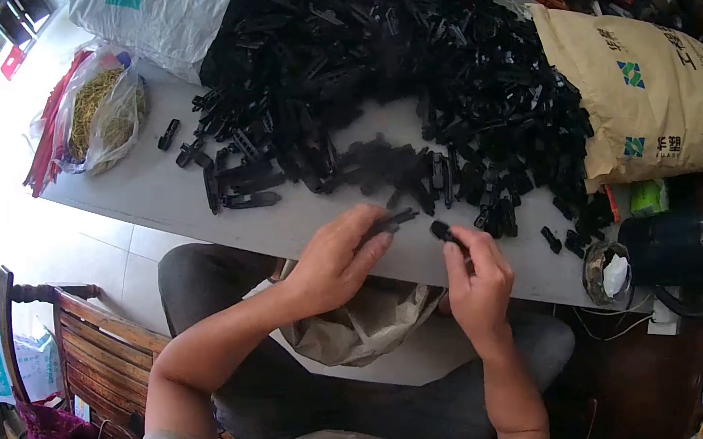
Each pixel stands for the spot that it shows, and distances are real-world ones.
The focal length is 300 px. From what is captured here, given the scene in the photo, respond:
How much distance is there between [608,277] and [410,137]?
0.408 metres

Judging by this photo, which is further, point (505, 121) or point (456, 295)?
point (505, 121)

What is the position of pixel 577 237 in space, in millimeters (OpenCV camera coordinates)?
(393, 23, 407)

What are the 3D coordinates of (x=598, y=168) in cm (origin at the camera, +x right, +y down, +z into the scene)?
(41.2, -10.0, 36.7)

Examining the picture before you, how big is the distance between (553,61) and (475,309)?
452 millimetres

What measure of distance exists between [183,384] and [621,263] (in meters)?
0.702

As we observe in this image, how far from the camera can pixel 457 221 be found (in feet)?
1.279

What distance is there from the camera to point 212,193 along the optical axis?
36.2 centimetres

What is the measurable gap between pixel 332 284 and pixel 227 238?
0.169 meters

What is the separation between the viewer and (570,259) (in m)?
0.396

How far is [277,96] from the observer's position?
365 millimetres

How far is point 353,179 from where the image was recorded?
1.281 ft

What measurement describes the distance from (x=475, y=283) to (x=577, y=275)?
26.7cm

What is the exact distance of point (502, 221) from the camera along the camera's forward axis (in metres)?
0.387

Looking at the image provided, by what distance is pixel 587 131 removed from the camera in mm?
356

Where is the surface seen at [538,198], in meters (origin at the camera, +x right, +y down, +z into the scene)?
(0.298, -0.041, 0.409)

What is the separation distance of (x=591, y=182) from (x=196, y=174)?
2.037 ft

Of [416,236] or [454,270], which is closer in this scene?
[454,270]

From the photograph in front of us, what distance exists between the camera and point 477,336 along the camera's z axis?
0.309 metres

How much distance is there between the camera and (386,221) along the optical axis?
310 mm
